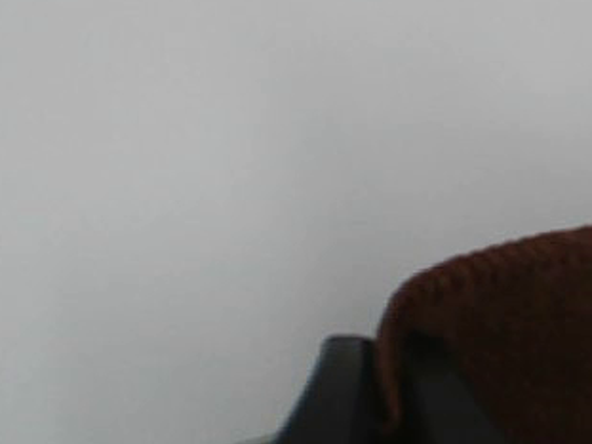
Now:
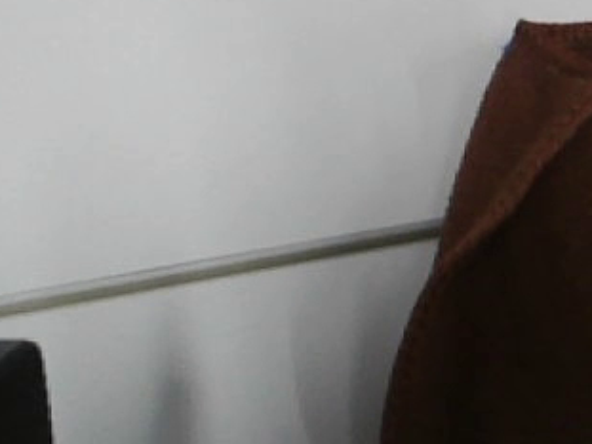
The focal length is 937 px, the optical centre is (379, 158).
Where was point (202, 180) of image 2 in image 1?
[178, 378]
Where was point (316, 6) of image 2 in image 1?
[274, 209]
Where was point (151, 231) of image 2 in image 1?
[134, 430]
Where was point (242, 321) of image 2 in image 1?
out of view
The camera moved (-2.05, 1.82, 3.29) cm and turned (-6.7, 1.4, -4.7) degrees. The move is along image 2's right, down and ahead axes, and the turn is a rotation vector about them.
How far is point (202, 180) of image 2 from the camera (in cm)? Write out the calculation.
In image 1: (178, 378)
Lens distortion: small
Without the rotation = (178, 378) rotated by (6.7, -1.4, 4.7) degrees = (145, 248)
Disparity in y = 248 - 180 = 68 px
Pixels from centre = 248 - 158 = 90 px
Depth = (focal length * move down - pixels from centre * move ahead) / disparity = (937 * 1.82 - 90 * 3.29) / 68 = (1705.34 - 296.1) / 68 = 1409.24 / 68 = 20.7 cm
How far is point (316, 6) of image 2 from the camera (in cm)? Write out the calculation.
In image 1: (274, 209)
Lens distortion: small
Without the rotation = (274, 209) rotated by (6.7, -1.4, 4.7) degrees = (251, 90)
Disparity in y = 90 - 6 = 84 px
Pixels from centre = 90 - 158 = -68 px
Depth = (focal length * move down - pixels from centre * move ahead) / disparity = (937 * 1.82 - (-68) * 3.29) / 84 = (1705.34 - (-223.72)) / 84 = 1929.06 / 84 = 23.0 cm
